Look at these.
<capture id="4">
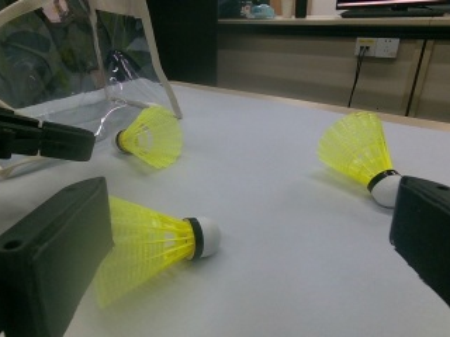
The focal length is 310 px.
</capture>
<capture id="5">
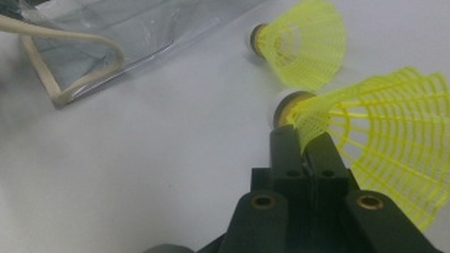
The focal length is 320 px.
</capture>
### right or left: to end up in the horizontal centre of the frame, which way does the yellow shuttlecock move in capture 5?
Left

